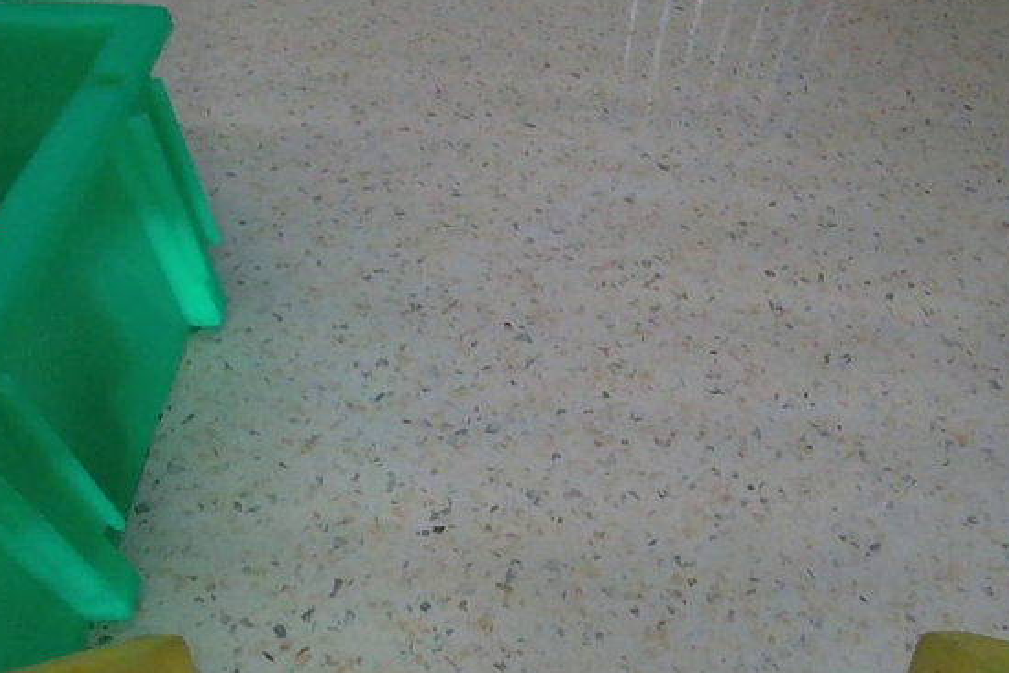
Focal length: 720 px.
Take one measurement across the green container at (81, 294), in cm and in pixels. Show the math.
Actual size ≈ 14.7 cm
Edge pixels: (87, 4), (87, 633)
Apparent size = 633 - 4 = 629 px
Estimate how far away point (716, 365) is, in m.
0.220
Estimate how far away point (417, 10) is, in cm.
35.1
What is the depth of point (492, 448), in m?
0.197
